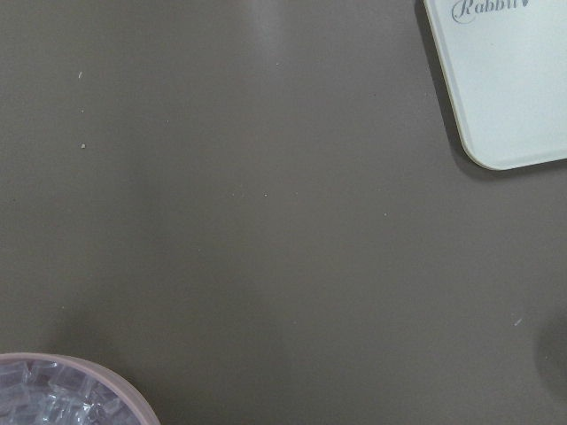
What's the z-distance of the point at [407, 344] from the camera in cm?
=> 36.8 cm
At what distance from the camera does the point at [473, 356] appear in cm?
=> 36.9 cm
Estimate depth: the point at [200, 93]. Measure in cm.
=> 39.7 cm
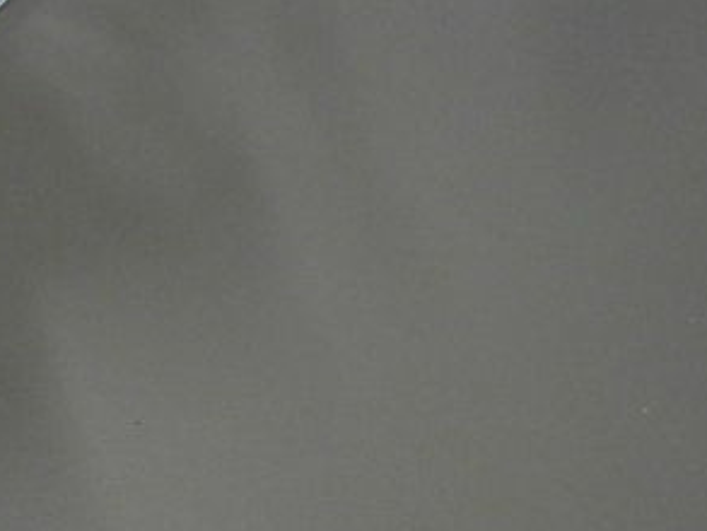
What's the z-distance of the point at [259, 481] from the camera in cm?
=> 34.1 cm
At what distance from the camera does the point at [413, 47] appear in cm?
=> 35.2 cm
Estimate depth: the point at [37, 505]. Measure in cm.
=> 34.4 cm
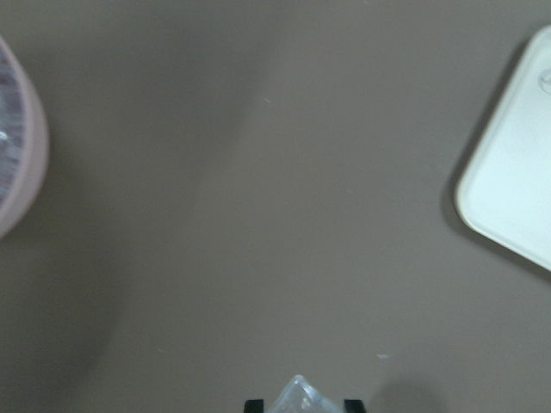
What's the z-distance of the point at [280, 330] from the camera in cm?
=> 35.2 cm
At what distance from the camera does the point at [411, 87] appear in cm?
=> 37.4 cm
Estimate depth: the point at [108, 362]. Measure in cm.
=> 33.9 cm
